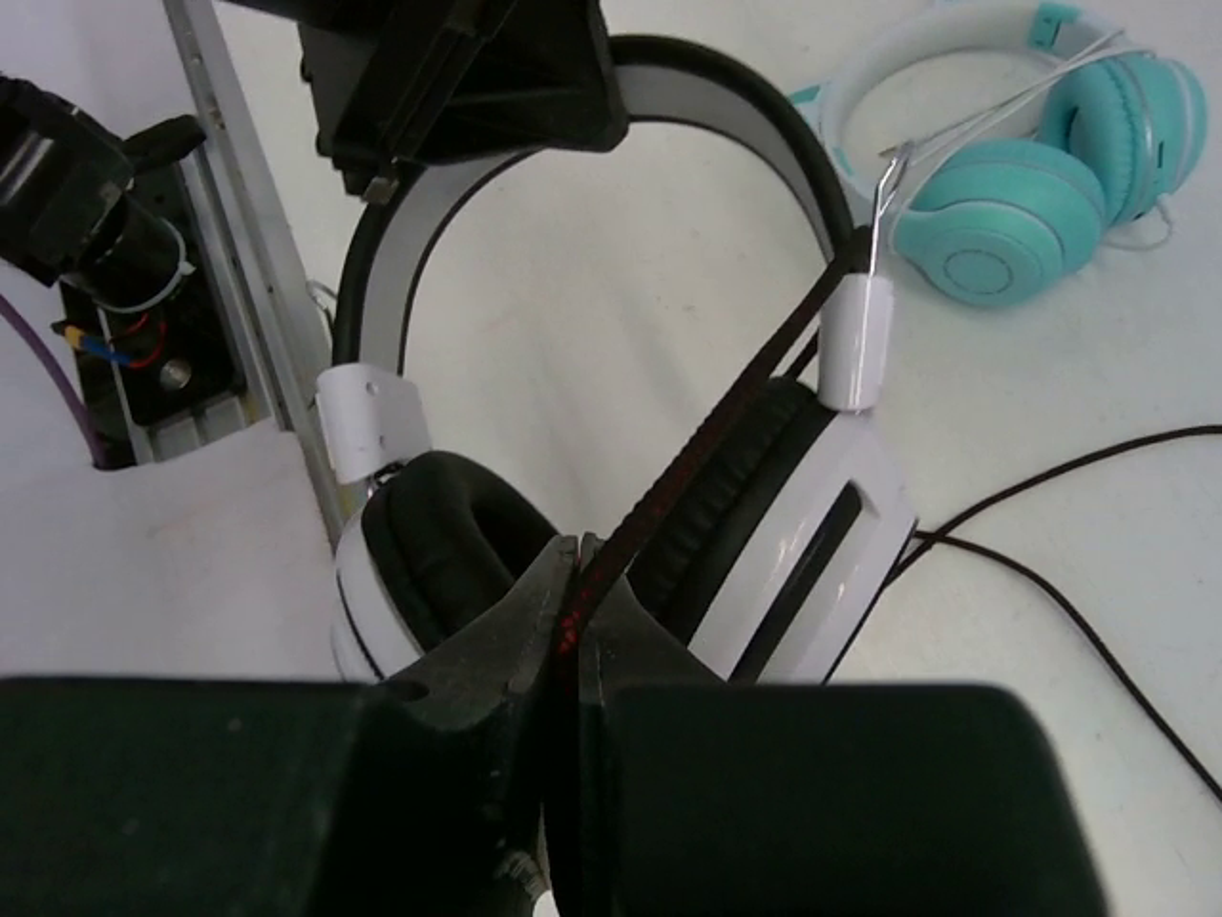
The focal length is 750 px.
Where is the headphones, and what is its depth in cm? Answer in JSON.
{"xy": [1012, 214], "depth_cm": 34.5}
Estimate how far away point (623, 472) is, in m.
0.411
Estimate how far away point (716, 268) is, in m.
0.435
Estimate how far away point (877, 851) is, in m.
0.030
